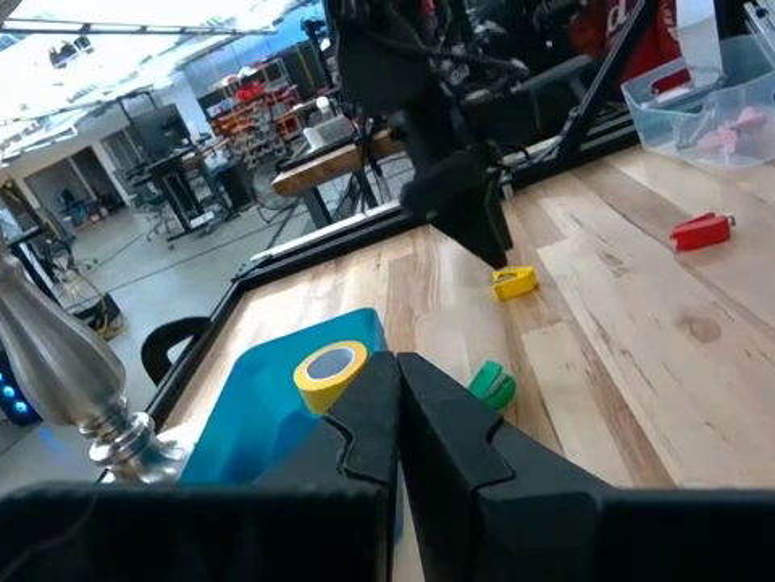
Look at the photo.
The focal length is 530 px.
What lateral offset do the fingertips have to make up to be aligned with the yellow tape roll near x=325, y=372? No need to be exact.

Looks like 3 cm to the left.

How much further along its pointing direction must the tool tip go to reach the level of the yellow tape roll near x=325, y=372? No need to be exact.

26 cm forward.

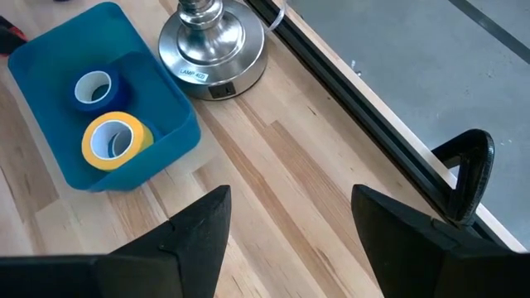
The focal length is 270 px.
What lateral offset do the fingertips have to make up to be aligned with the blue tape roll near x=96, y=99? No need to be exact.

Looks like 22 cm to the left.

How much further along its pointing direction must the tool tip go to reach the level of the blue tape roll near x=96, y=99? No need to be exact.

23 cm forward.

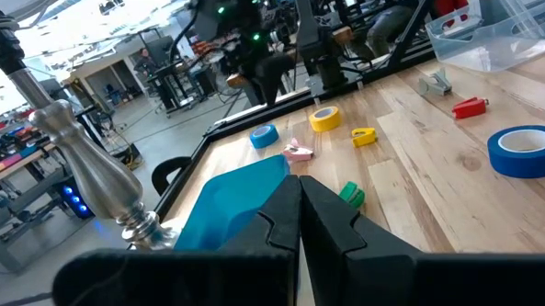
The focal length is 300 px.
What lateral offset do the fingertips have to make up to be aligned with the blue tape roll near x=526, y=146? No need to be exact.

Looks like 25 cm to the right.

How much further along its pointing direction must the tool tip go to reach the level of the blue tape roll near x=526, y=146? No need to be exact.

19 cm forward.

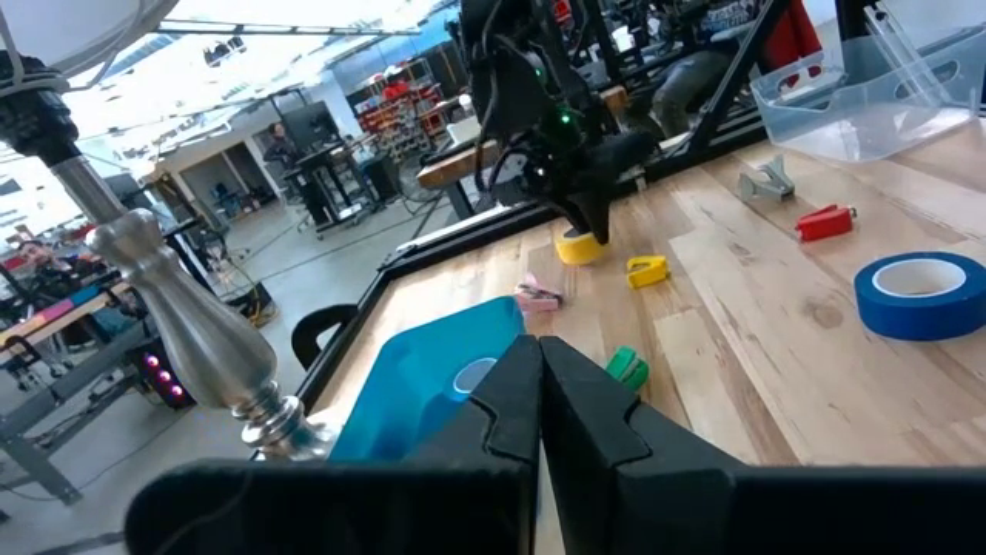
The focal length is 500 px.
What lateral offset do the fingertips have to make up to be aligned with the blue tape roll near x=918, y=287? No need to be exact.

Looks like 25 cm to the right.

How much further along its pointing direction must the tool tip go to reach the level of the blue tape roll near x=918, y=287? No need to be exact.

19 cm forward.

